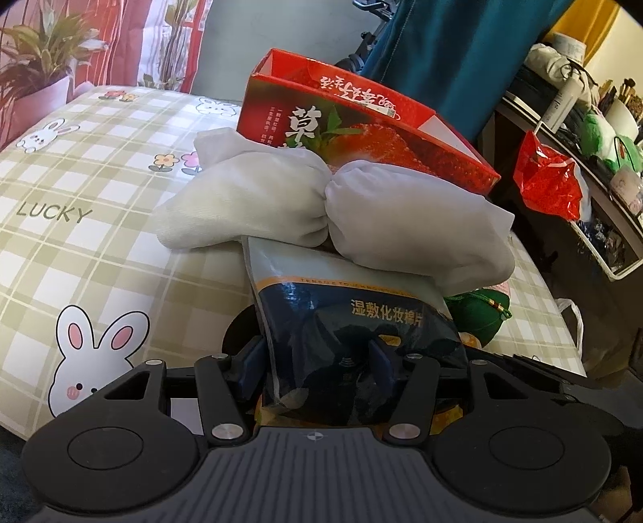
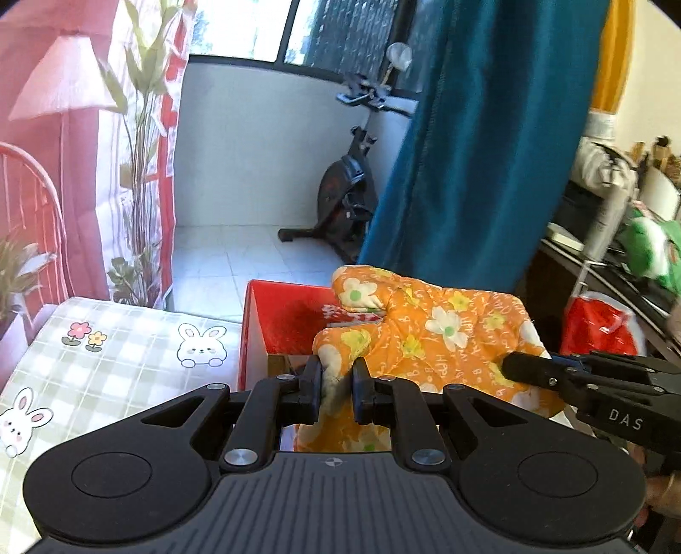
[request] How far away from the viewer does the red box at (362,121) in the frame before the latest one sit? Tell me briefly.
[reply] It's 10.1 in away.
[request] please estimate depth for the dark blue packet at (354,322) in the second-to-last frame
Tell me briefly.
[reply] Around 5.9 in.
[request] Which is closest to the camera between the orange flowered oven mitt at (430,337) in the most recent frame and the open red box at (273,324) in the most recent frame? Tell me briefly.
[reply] It's the orange flowered oven mitt.
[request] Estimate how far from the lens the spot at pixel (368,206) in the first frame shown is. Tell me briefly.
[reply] Maybe 6.7 in.
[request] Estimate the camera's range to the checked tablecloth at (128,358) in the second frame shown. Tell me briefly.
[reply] 13.9 in or so.
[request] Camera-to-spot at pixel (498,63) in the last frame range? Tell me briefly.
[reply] It's roughly 12.0 in from the lens.
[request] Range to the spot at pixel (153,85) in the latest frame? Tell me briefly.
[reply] The depth is 20.6 in.
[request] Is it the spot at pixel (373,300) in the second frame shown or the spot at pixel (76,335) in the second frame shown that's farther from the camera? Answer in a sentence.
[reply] The spot at pixel (76,335) in the second frame shown is the more distant one.
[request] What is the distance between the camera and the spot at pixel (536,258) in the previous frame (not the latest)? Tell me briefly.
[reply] Approximately 30.7 in.
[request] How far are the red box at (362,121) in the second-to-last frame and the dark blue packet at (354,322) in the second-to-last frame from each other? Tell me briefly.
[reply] I'd say 7.8 in.
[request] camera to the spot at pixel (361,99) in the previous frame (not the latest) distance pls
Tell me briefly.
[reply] It's 16.8 in away.
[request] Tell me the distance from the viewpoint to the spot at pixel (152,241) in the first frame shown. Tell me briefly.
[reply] 8.8 in or so.
